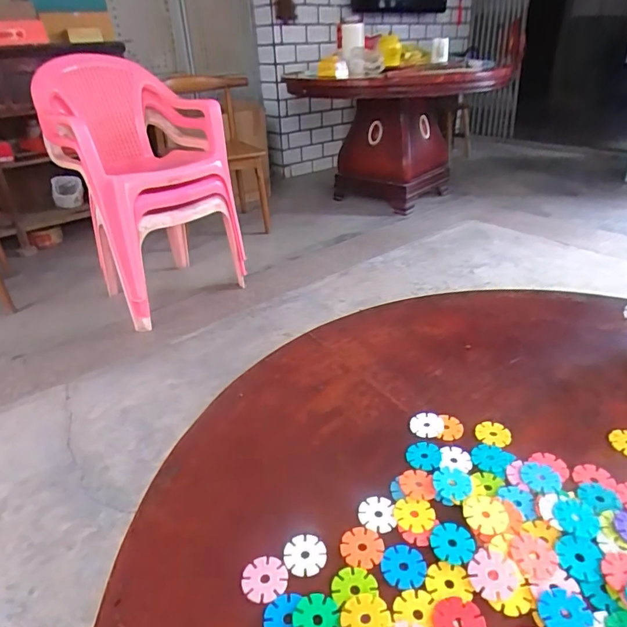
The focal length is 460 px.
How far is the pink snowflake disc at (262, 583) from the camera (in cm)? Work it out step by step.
Edge pixels: (264, 556), (264, 604)
Real span: about 3.4 cm
Apparent span = 604 - 556 = 48 px
Distance = focal length * real span / apparent span = 460 * 3.4 / 48 = 32.6 cm
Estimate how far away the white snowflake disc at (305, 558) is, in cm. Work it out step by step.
Edge pixels: (283, 556), (327, 556)
Real span: about 3.3 cm
Apparent span = 327 - 283 = 44 px
Distance = focal length * real span / apparent span = 460 * 3.3 / 44 = 34.5 cm
